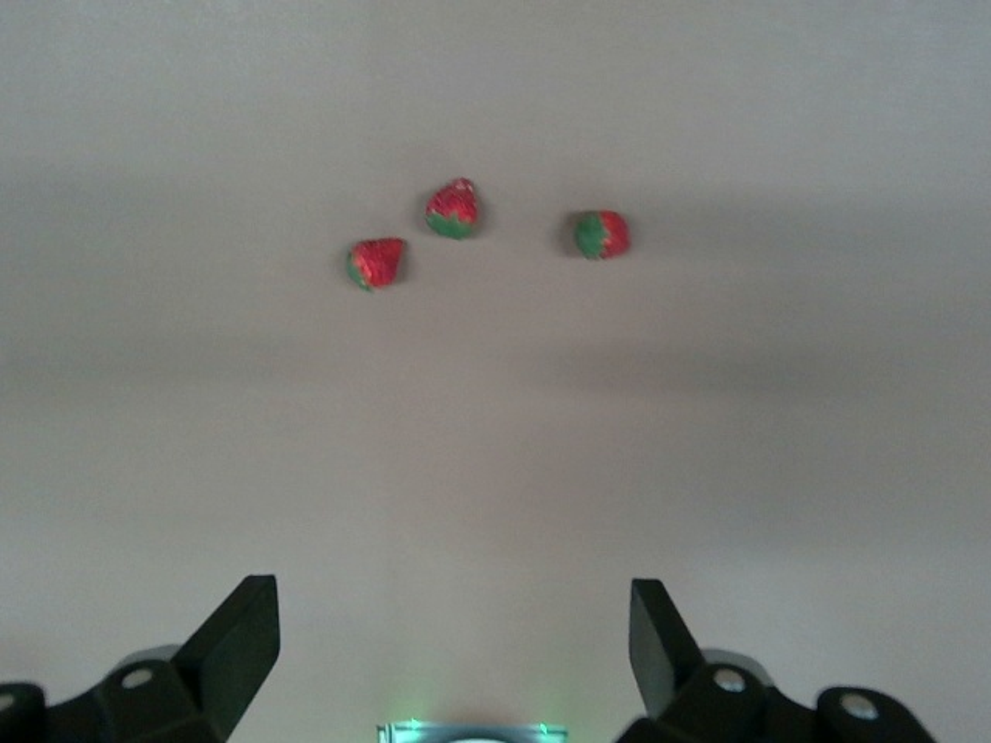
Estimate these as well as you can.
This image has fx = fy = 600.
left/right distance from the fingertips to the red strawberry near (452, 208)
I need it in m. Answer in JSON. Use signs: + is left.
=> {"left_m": 0.015}
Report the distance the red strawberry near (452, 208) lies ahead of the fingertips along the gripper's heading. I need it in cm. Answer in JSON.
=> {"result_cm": 21.1}
